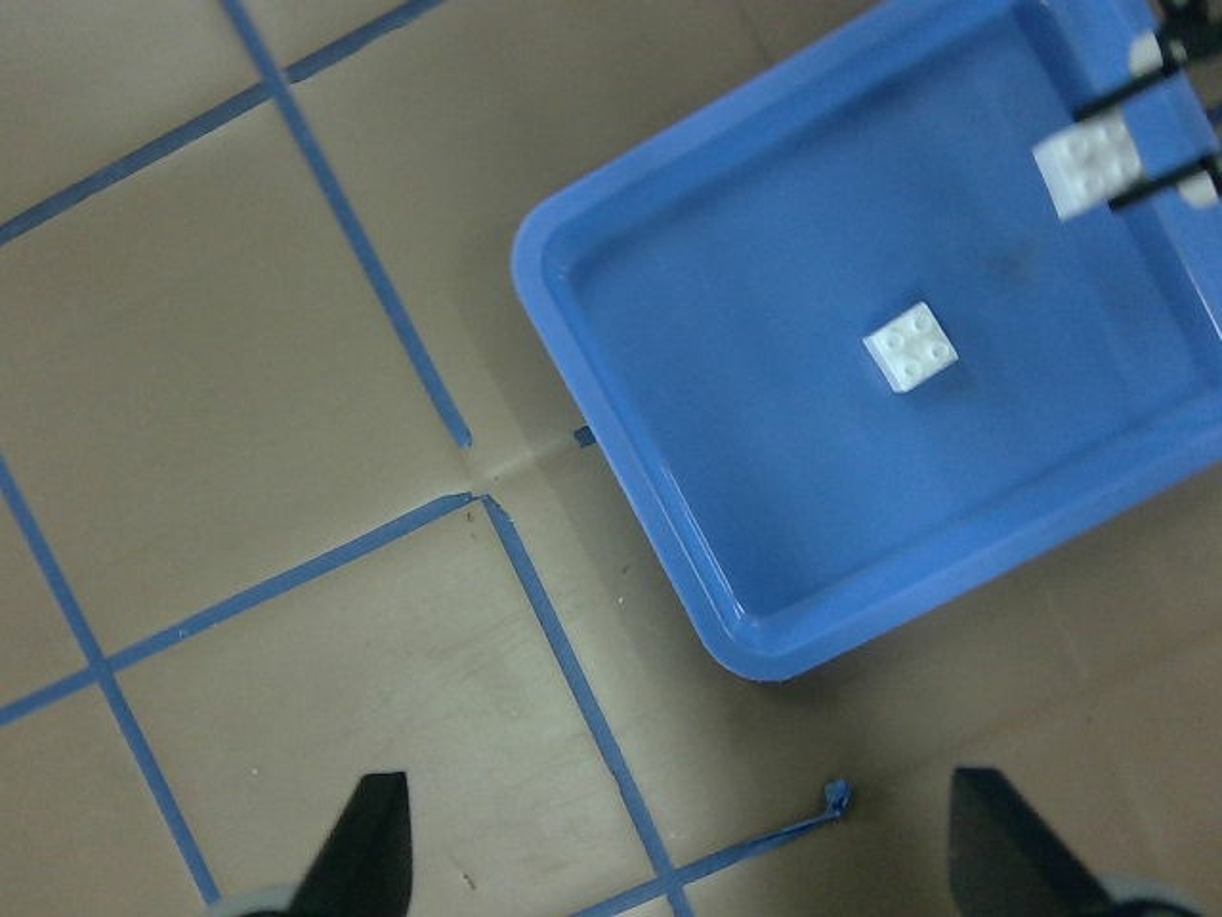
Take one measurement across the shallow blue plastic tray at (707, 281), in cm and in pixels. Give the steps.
Actual size ≈ 27.1 cm
Edge pixels: (786, 63), (1041, 551)
Apparent size = √((1041 - 786)² + (551 - 63)²) = 551 px
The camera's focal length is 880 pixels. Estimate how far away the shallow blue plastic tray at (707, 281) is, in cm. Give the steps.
Distance from the camera = focal length × actual size / apparent size = 880 × 27.1 / 551 = 43.3 cm
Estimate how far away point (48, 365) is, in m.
0.490
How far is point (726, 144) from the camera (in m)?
0.441
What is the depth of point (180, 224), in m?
0.482
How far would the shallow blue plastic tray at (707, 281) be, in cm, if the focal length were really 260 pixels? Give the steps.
Distance from the camera = focal length × actual size / apparent size = 260 × 27.1 / 551 = 12.8 cm
